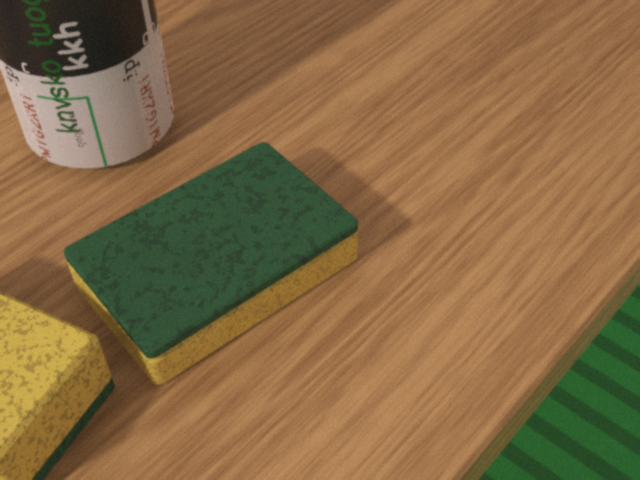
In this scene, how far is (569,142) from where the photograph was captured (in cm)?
41.7

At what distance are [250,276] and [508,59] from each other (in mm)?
215

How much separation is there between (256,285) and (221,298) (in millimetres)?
15

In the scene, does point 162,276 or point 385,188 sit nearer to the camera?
point 162,276

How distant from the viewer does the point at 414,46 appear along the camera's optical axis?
1.548 ft

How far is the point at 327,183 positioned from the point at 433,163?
5.2 cm

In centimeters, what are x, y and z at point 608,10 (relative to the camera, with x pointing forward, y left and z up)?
(49.2, -16.6, 13.2)

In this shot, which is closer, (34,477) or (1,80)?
(34,477)

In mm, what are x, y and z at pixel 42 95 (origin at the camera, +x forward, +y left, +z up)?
(371, 120, 63)

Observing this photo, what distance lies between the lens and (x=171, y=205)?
0.358 metres

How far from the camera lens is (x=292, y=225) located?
0.350 m

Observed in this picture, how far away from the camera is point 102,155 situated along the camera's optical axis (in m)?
0.397

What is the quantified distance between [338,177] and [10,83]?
153 mm

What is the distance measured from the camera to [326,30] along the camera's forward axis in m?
0.483

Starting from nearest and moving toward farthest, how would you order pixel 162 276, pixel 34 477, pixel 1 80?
pixel 34 477, pixel 162 276, pixel 1 80

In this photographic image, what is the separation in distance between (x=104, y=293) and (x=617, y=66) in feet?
0.974

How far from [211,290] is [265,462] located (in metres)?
0.068

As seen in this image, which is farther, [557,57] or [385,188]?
[557,57]

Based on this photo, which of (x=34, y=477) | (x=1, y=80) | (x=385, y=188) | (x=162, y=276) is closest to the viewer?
(x=34, y=477)

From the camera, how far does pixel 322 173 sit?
15.95 inches

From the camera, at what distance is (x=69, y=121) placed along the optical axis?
38.0 cm

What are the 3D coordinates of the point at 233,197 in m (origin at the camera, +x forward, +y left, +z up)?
(0.361, 0.037, 0.018)

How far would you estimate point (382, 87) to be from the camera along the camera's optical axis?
44.8 cm
